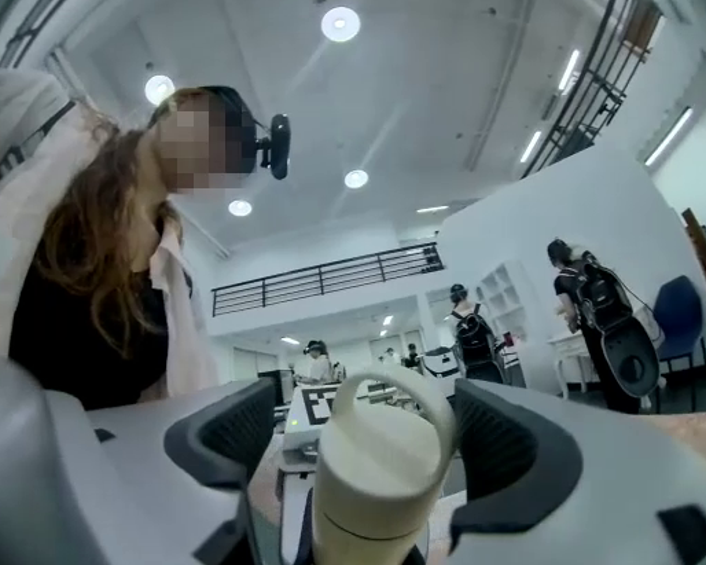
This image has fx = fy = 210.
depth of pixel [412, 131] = 4.36 meters
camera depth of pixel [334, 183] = 5.42 meters
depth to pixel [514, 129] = 4.29 meters
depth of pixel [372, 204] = 6.24 meters
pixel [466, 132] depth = 4.46 meters
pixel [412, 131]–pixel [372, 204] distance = 2.45 meters
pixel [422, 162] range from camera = 5.24 meters
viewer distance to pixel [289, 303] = 4.75 meters
